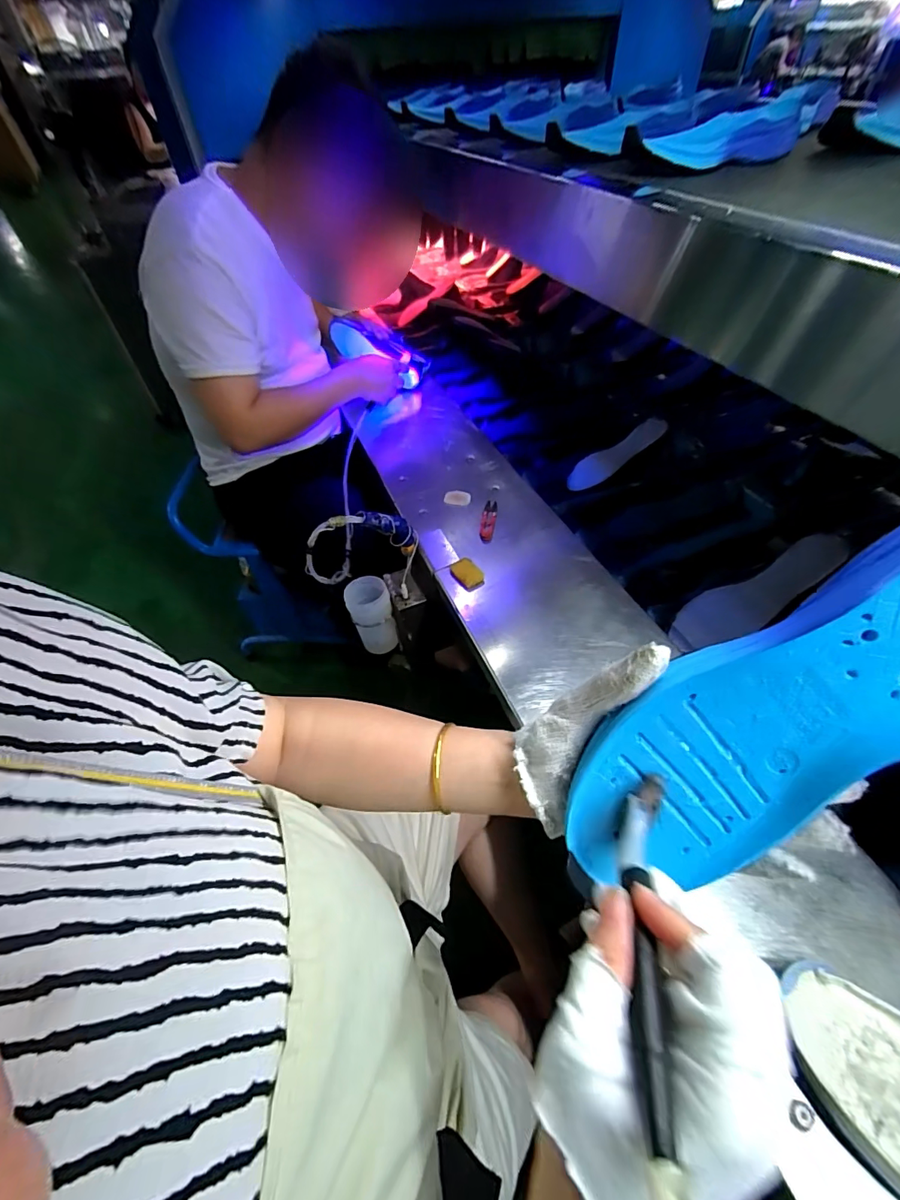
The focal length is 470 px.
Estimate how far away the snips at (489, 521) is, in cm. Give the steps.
Edge pixels: (492, 499), (484, 543)
True size ~ 7.5 cm
Apparent size = sqrt((492 - 484)**2 + (543 - 499)**2) = 45 px
Distance = focal length * true size / apparent size = 470 * 7.5 / 45 = 78.3 cm
